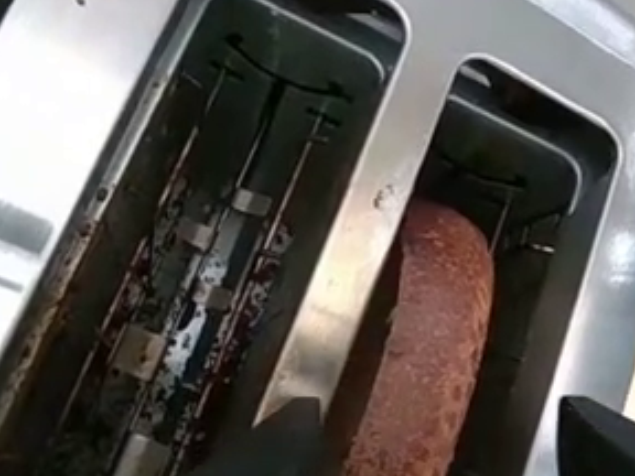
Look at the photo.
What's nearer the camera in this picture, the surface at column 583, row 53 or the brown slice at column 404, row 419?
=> The brown slice at column 404, row 419 is nearer the lens.
